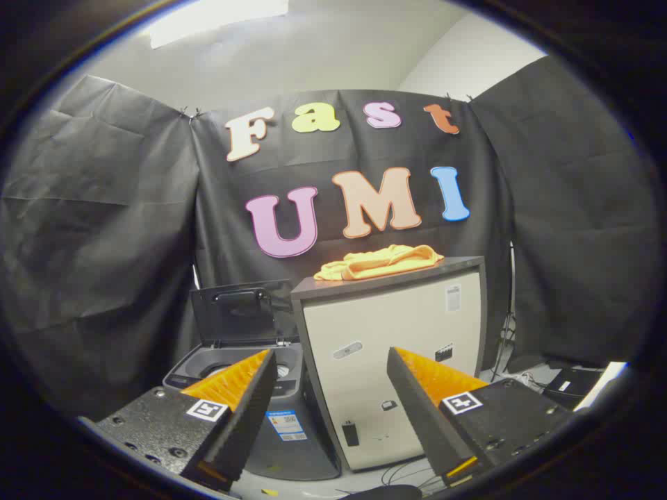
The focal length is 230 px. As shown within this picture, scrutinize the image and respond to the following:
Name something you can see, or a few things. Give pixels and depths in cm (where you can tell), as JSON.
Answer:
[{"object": "grey top-loading washing machine", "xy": [272, 417], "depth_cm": 32.7}, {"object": "crumpled orange garment", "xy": [379, 262], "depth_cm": 40.7}, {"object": "cream cabinet", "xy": [369, 380], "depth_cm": 34.5}, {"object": "black cloth wall", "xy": [92, 209]}]

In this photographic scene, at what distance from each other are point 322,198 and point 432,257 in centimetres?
57.5

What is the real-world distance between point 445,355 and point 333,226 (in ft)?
2.142

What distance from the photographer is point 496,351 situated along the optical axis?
91.0cm

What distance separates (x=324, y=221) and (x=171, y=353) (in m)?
0.816

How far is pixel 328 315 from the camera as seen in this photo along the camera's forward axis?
1.127 feet

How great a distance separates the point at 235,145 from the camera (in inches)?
34.35

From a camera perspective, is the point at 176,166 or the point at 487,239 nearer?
the point at 176,166

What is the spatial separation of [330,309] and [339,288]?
0.040m

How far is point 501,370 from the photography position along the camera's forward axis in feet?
2.914

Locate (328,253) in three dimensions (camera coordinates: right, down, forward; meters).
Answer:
(-0.020, 0.017, 0.883)

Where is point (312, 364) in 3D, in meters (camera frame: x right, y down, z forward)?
(-0.036, 0.223, 0.339)

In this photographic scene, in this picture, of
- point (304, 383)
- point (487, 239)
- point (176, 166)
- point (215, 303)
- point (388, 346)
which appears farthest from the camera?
point (487, 239)

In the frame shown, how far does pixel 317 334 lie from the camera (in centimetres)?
34.0

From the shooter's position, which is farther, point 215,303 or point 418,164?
point 418,164

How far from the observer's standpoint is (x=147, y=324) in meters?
0.499

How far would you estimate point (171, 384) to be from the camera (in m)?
0.338

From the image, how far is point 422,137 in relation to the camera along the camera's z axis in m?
0.894
